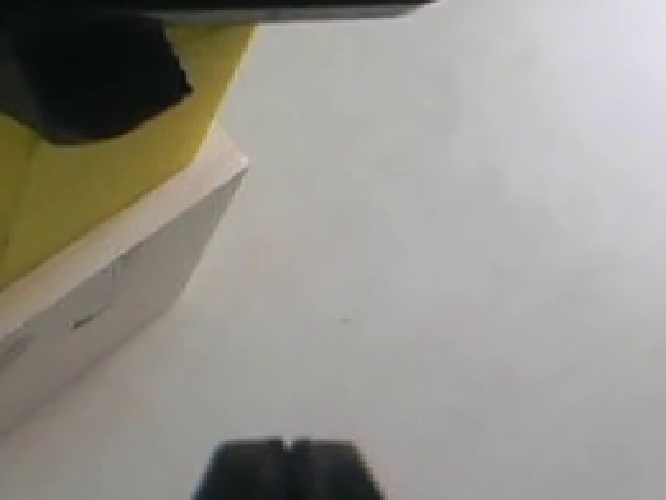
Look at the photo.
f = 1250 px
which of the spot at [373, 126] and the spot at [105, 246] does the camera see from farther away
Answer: spot at [373, 126]
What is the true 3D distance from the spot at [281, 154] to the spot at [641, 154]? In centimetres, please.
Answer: 13.5
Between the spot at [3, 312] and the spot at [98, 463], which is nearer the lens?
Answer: spot at [3, 312]
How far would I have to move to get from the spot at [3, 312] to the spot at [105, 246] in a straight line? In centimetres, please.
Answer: 2.7
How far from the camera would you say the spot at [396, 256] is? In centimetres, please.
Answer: 39.6
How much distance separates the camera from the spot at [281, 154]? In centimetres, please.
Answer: 40.0
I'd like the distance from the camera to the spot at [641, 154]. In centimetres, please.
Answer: 44.9
